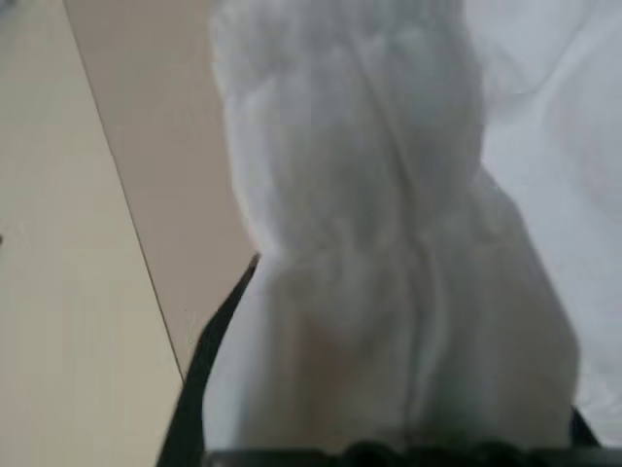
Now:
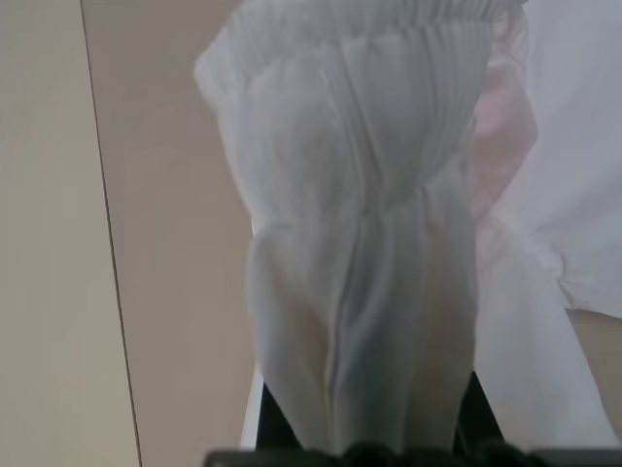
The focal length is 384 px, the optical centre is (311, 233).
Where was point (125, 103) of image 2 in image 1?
[148, 192]
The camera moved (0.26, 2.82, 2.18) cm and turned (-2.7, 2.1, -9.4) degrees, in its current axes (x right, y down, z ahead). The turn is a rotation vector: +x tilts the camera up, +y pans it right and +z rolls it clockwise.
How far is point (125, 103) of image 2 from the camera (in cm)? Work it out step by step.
Match in image 1: (148, 192)
Lens distortion: small
With the camera's turn undone = (148, 192) rotated by (2.7, -2.1, 9.4) degrees = (140, 145)
Disparity in y = 145 - 103 = 42 px
Pixels from centre = 145 - 233 = -88 px
Depth = (focal length * move down - pixels from centre * move ahead) / disparity = (384 * 2.82 - (-88) * 2.18) / 42 = (1082.88 - (-191.84)) / 42 = 1274.72 / 42 = 30.4 cm
